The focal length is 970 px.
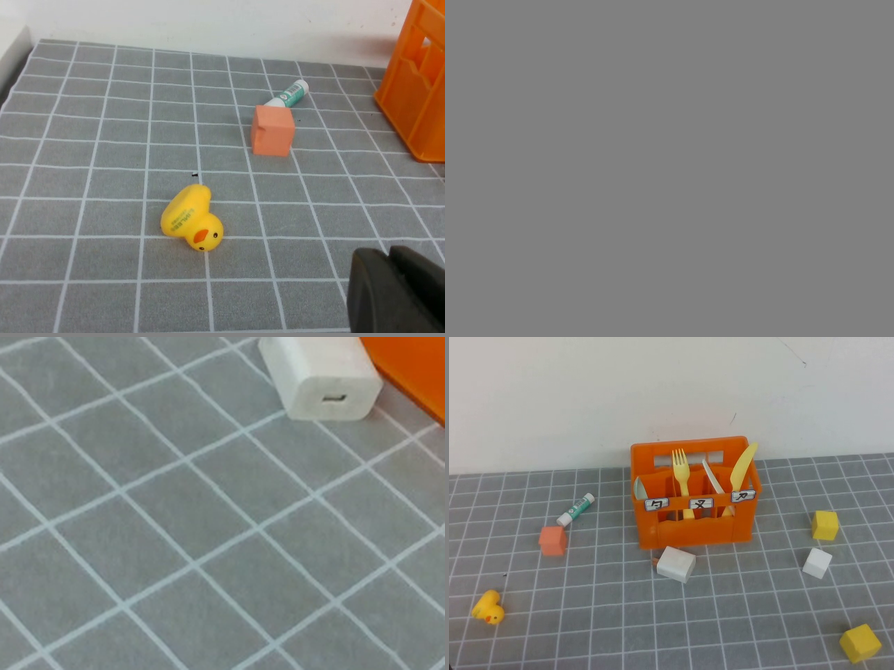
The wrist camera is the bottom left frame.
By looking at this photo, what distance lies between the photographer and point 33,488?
41.3cm

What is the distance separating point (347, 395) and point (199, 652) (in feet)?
0.575

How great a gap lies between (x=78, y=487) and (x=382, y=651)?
14.6cm

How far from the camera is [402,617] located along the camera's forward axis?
16.43 inches

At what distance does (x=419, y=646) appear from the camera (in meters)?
0.409

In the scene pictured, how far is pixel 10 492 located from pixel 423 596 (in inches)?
7.24

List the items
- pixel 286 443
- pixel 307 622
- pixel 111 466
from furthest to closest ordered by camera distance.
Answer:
pixel 286 443 → pixel 111 466 → pixel 307 622

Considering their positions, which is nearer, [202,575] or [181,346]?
[202,575]

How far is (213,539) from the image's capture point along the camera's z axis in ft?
1.376

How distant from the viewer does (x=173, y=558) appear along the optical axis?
406 millimetres

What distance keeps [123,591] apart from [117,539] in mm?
28

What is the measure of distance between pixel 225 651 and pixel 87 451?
4.57 inches

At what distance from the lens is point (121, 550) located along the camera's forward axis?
0.402 metres

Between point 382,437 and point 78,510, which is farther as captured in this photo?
point 382,437

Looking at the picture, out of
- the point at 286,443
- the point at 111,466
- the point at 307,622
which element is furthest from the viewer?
the point at 286,443

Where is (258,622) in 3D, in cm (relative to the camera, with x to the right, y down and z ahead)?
(1.5, 4.9, 39.4)

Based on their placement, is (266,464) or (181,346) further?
(181,346)

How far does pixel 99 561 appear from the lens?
39.5 centimetres

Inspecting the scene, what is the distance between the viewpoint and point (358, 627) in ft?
1.336

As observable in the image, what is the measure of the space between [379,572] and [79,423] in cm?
15.1

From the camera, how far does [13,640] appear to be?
0.360 m

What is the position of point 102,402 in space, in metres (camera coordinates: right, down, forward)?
(-0.056, -0.047, 0.462)

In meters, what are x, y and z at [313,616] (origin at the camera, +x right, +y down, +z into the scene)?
(0.038, 0.047, 0.405)
